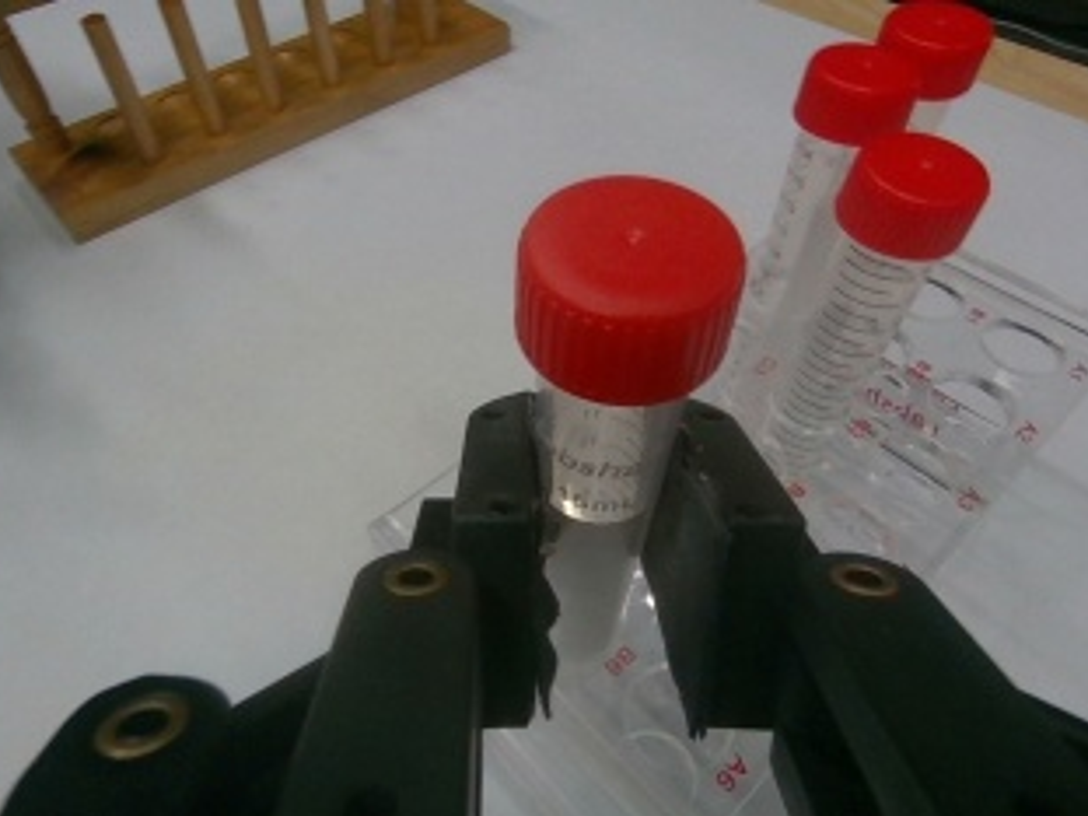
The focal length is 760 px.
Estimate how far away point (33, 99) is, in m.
0.313
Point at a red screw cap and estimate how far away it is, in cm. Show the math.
Location: (858, 89)
Edges: (807, 78), (907, 111)
Size in pixels = √((907 - 807)² + (111 - 78)²) = 105 px
True size ≈ 1.9 cm
Depth = focal length × true size / size in pixels = 760 × 1.9 / 105 = 13.8 cm
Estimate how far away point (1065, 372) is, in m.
0.166
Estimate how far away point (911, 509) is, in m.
0.146
